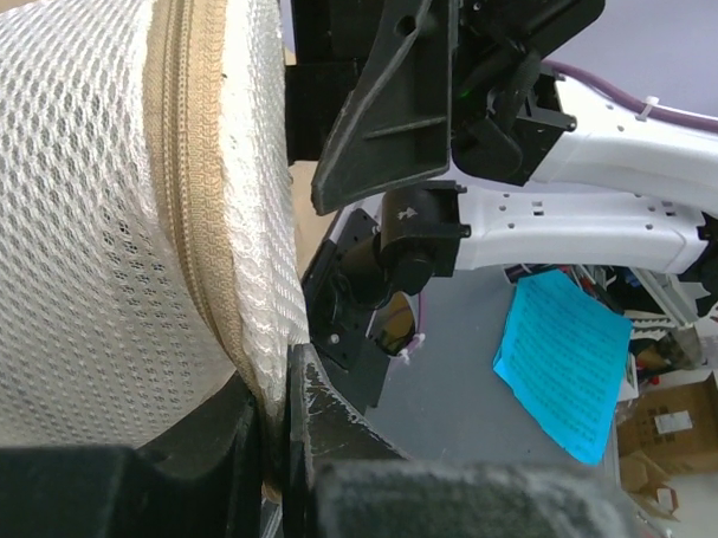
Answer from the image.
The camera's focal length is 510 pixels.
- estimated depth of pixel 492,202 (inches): 17.9
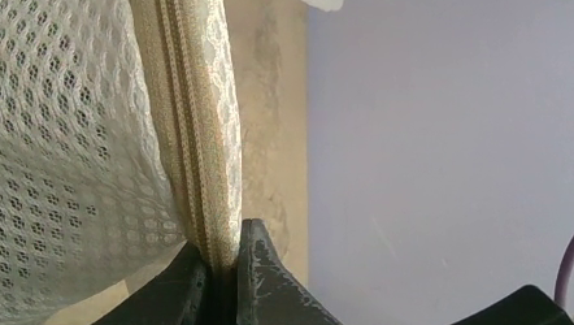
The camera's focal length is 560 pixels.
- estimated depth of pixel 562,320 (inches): 8.2
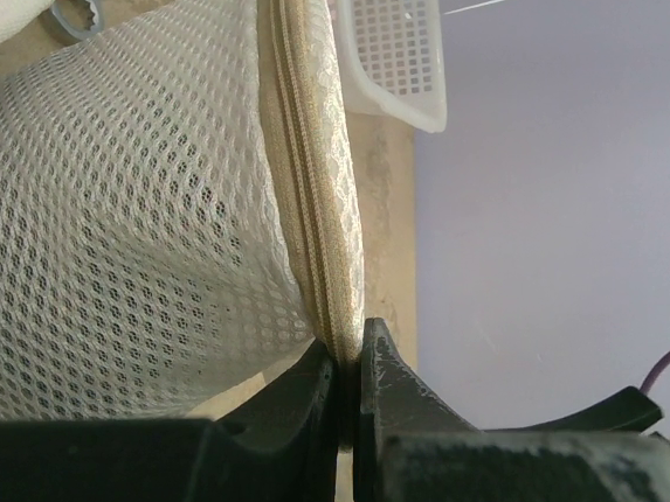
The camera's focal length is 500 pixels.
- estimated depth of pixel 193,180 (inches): 4.7
